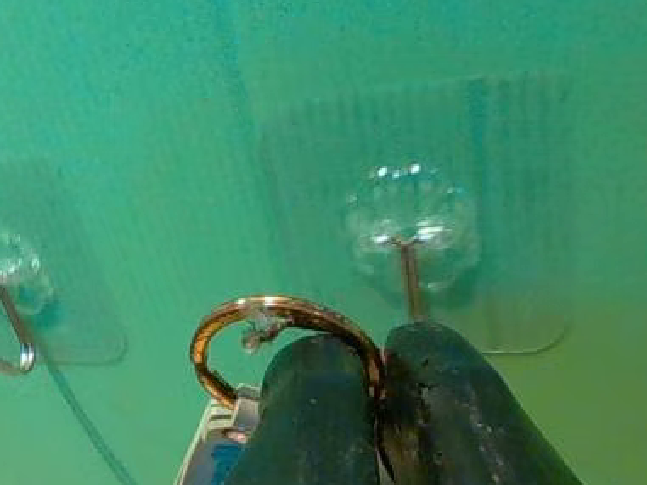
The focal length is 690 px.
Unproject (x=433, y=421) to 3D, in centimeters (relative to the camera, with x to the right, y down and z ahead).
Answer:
(1.2, 1.9, 7.2)

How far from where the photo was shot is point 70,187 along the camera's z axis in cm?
16.4

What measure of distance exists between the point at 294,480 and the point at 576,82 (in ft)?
0.298

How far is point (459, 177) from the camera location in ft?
0.444

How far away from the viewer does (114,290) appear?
0.174 meters

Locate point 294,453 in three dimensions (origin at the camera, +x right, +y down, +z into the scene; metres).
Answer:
(-0.003, 0.021, 0.066)

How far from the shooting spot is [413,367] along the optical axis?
0.273ft

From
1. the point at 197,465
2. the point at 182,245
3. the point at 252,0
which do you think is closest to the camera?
the point at 197,465

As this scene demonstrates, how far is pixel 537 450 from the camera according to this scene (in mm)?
68

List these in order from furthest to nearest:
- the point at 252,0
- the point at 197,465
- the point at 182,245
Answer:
the point at 182,245 > the point at 252,0 > the point at 197,465

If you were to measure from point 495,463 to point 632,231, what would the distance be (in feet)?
0.268

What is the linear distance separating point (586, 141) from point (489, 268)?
3.2cm

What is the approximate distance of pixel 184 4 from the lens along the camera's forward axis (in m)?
0.135

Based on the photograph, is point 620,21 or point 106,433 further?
point 106,433

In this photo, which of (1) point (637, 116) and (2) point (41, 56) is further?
(2) point (41, 56)

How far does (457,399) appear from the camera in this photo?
2.90 inches

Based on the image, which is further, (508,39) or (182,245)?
(182,245)

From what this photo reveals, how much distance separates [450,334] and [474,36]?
0.058 meters

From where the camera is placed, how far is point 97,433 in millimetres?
203

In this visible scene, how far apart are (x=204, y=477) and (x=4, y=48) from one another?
0.341 ft

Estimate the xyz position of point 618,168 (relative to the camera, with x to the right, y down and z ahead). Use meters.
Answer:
(0.054, -0.013, 0.126)

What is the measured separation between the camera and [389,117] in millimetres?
134

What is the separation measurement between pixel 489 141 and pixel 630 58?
27 millimetres
